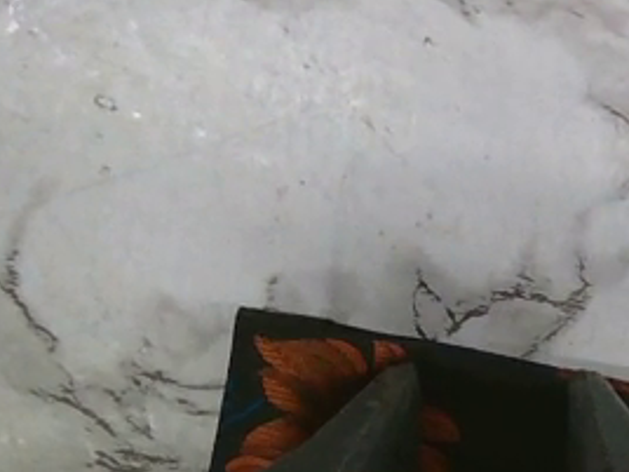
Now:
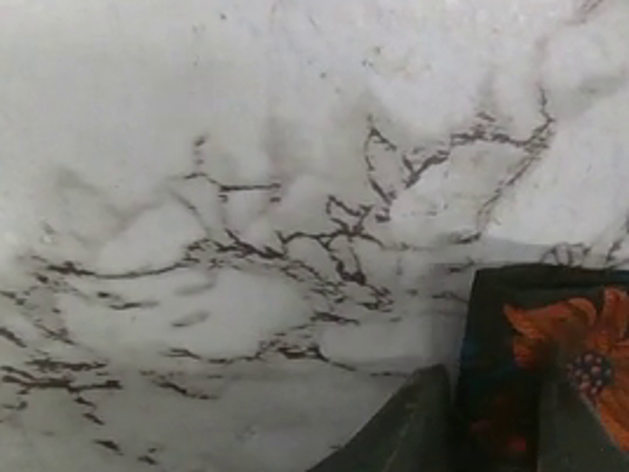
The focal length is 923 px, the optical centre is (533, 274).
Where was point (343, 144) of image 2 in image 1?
[394, 292]
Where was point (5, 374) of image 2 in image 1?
[98, 458]
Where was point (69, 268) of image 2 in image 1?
[158, 376]
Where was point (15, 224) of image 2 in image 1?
[121, 335]
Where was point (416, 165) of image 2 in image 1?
[458, 316]
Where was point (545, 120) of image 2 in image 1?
[582, 285]
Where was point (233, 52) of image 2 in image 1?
[308, 211]
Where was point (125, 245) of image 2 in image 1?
[204, 361]
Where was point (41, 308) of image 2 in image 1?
[132, 407]
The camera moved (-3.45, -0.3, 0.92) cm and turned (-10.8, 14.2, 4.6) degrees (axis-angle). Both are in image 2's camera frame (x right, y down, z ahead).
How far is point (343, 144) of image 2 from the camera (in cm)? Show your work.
In image 1: (394, 292)
Lens distortion: small
Corrected for the turn = (394, 292) rotated by (10.8, -14.2, -4.6) degrees = (136, 133)
Disparity in x = 136 - 343 = -207 px
Pixels from centre = 136 - 533 = -397 px
Depth = (focal length * move right - pixels from centre * move ahead) / disparity = (923 * (-3.45) - (-397) * 0.92) / (-207) = (-3184.35 - (-365.24)) / (-207) = -2819.11 / (-207) = 13.6 cm
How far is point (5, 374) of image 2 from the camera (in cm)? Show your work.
In image 1: (98, 458)
Lens distortion: small
Corrected for the turn = (98, 458) rotated by (10.8, -14.2, -4.6) degrees = (-197, 345)
Disparity in x = -197 - 5 = -202 px
Pixels from centre = -197 - 533 = -730 px
Depth = (focal length * move right - pixels from centre * move ahead) / disparity = (923 * (-3.45) - (-730) * 0.92) / (-202) = (-3184.35 - (-671.6)) / (-202) = -2512.75 / (-202) = 12.4 cm
